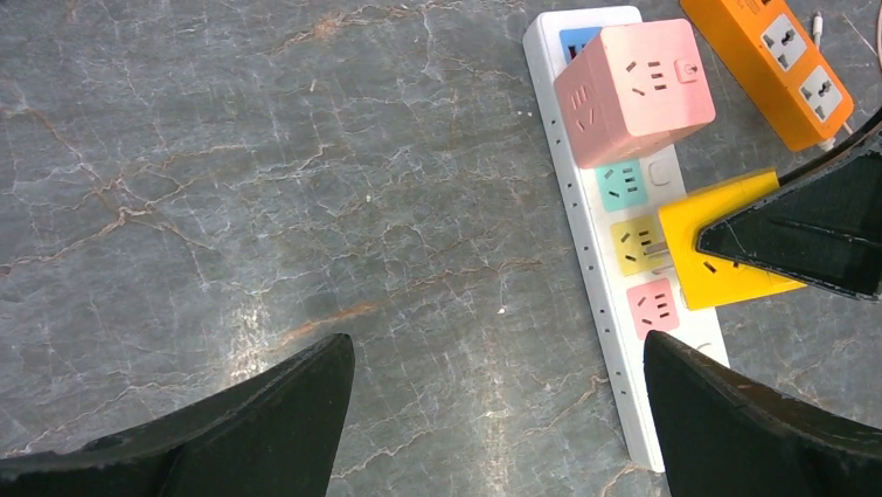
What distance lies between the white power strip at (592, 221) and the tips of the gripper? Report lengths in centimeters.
Around 18.3 cm, I'd say.

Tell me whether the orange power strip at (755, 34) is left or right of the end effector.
That's right.

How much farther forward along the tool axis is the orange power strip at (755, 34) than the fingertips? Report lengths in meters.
0.293 m more.

